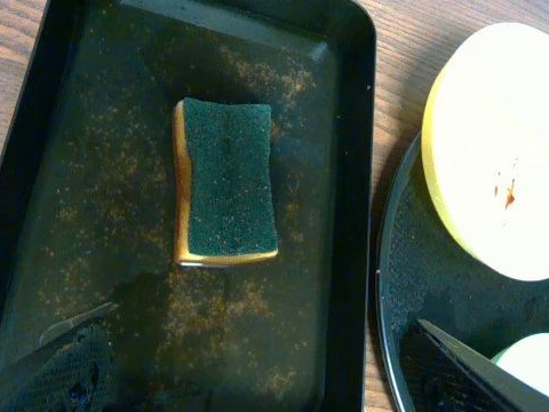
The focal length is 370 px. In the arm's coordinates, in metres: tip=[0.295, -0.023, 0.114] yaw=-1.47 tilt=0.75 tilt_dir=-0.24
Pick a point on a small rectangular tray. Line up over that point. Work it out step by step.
Small rectangular tray: at (243, 333)
Where the gripper would land: (189, 316)
Offset right in the image ≈ 0.031 m
Offset up in the image ≈ -0.009 m
Image right, in the arm's axes = (cos(yaw), sin(yaw)) = (cos(-1.47), sin(-1.47)) = (0.101, -0.995)
Image up, in the arm's axes = (-sin(yaw), cos(yaw)) = (0.995, 0.101)
Move = offset right × image right + offset up × image up = 0.031 × (0.101, -0.995) + (-0.009) × (0.995, 0.101) = (-0.006, -0.032) m
Target = tip + move = (0.295, -0.023) + (-0.006, -0.032) = (0.289, -0.055) m
Distance to move = √((-0.006)² + (-0.032)²) = 0.033 m
Lined up to begin with (within 0.02 m)? 0.033 ≥ 0.02, so no
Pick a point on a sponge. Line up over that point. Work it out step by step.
Sponge: at (224, 228)
Where the gripper would land: (189, 316)
Offset right in the image ≈ 0.013 m
Offset up in the image ≈ 0.046 m
Image right, in the arm's axes = (cos(yaw), sin(yaw)) = (cos(-1.47), sin(-1.47)) = (0.101, -0.995)
Image up, in the arm's axes = (-sin(yaw), cos(yaw)) = (0.995, 0.101)
Move = offset right × image right + offset up × image up = 0.013 × (0.101, -0.995) + 0.046 × (0.995, 0.101) = (0.047, -0.008) m
Target = tip + move = (0.295, -0.023) + (0.047, -0.008) = (0.342, -0.031) m
Distance to move = √(0.047² + (-0.008)²) = 0.048 m
Lined up to begin with (within 0.02 m)? 0.048 ≥ 0.02, so no
